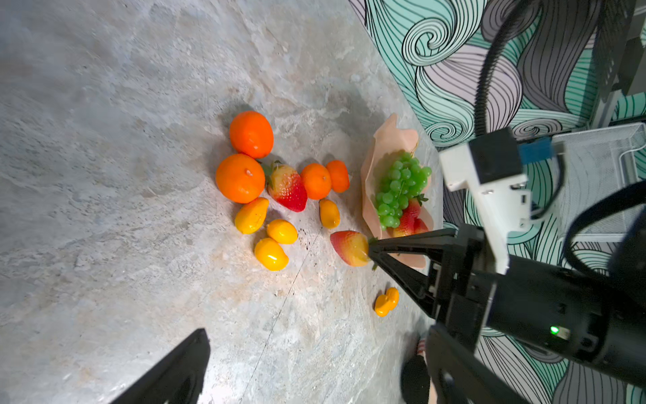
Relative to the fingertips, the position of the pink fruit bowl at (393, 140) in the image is higher.
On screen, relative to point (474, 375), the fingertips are higher.
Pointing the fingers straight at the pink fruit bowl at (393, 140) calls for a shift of 15 centimetres to the right and 0 centimetres up.
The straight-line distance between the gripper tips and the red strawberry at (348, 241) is 15 centimetres.
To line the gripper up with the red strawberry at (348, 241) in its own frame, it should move 4 centimetres to the right and 5 centimetres down.
